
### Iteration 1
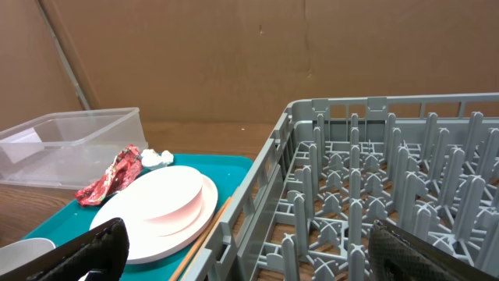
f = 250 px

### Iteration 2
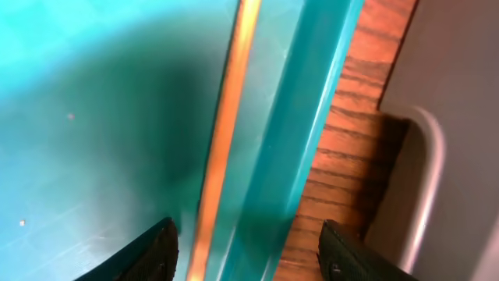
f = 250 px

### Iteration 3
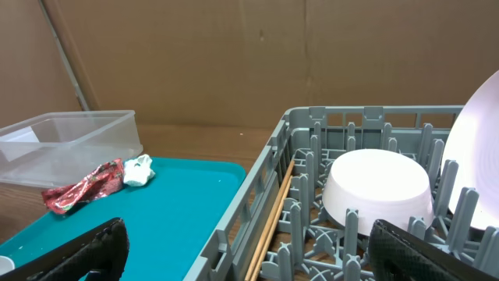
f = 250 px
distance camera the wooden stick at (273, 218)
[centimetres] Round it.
32 centimeters.
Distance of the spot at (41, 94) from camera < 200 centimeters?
Yes
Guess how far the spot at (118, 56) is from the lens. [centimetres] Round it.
I'd say 78 centimeters.
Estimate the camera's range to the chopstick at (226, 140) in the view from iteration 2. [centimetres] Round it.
Close to 10 centimeters.
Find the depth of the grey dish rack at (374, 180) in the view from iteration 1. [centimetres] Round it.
I'd estimate 35 centimeters.
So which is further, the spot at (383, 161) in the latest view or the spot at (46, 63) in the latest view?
Looks like the spot at (46, 63) in the latest view.
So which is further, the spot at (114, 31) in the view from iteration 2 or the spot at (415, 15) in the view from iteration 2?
That would be the spot at (415, 15) in the view from iteration 2.
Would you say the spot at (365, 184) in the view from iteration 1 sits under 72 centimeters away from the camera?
Yes
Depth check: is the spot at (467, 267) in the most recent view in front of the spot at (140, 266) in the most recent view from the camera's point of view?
Yes
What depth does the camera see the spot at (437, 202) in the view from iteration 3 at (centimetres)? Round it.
It's 30 centimeters away.
